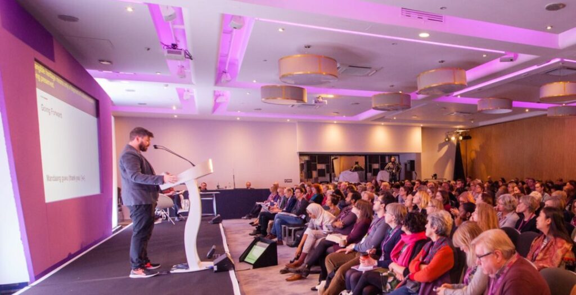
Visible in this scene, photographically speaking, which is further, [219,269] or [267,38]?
[267,38]

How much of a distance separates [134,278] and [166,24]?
151 inches

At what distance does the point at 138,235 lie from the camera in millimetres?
3777

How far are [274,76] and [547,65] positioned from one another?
5341 millimetres

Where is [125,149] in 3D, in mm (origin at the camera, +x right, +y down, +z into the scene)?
(-1711, 21, 3756)

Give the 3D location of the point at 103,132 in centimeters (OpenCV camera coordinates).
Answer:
(-352, -29, 681)

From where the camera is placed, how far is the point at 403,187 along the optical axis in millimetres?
8570

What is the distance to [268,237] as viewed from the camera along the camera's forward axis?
812cm

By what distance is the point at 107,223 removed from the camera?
667 centimetres

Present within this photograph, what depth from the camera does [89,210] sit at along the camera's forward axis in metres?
5.81

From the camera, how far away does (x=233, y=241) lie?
8008mm

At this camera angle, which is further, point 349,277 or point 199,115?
point 199,115

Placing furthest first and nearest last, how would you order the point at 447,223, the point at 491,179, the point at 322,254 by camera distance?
the point at 491,179 → the point at 322,254 → the point at 447,223

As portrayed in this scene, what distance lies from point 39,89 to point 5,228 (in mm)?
1708

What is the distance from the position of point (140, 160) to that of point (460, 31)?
4.66 metres

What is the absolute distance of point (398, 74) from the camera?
7535mm

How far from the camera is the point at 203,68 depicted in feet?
22.4

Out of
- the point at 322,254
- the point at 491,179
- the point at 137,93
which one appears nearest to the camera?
the point at 322,254

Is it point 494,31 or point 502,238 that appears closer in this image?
point 502,238

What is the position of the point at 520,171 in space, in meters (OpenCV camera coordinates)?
(9.33, 0.96, 14.38)

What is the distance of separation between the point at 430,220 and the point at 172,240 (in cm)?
450

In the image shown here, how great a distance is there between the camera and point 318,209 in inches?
238

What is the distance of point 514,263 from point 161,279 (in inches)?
126
